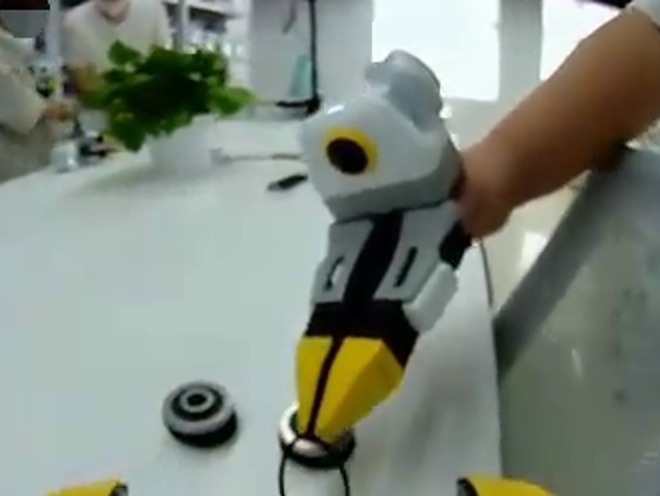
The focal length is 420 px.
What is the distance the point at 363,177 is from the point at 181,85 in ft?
2.305

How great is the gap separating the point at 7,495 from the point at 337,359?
0.202 m

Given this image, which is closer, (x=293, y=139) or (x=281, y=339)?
(x=281, y=339)

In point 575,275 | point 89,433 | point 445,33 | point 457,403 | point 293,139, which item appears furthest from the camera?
point 445,33

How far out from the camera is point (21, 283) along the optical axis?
0.392 meters

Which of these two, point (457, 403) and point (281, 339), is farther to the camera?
point (281, 339)

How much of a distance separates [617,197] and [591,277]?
0.067 meters

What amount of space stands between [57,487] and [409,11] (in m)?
5.253

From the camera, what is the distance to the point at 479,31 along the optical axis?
4.257 metres

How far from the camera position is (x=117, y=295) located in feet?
1.237

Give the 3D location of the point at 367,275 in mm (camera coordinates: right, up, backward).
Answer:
(20, -14, -229)

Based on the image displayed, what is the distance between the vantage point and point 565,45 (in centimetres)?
400.1

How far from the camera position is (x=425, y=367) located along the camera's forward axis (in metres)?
0.295

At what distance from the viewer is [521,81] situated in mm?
4276

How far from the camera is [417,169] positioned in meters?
0.208

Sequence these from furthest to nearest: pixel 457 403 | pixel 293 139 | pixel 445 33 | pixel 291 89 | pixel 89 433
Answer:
pixel 445 33, pixel 291 89, pixel 293 139, pixel 457 403, pixel 89 433

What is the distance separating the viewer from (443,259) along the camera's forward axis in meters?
0.201

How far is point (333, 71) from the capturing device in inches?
189.77

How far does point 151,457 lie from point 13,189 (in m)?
1.027

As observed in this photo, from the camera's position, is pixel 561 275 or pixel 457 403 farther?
pixel 561 275

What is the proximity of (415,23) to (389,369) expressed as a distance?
5.115m

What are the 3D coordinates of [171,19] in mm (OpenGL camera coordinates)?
(-1329, 2060, -3175)

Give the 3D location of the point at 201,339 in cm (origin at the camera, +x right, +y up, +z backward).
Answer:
(-10.0, -7.1, -31.6)
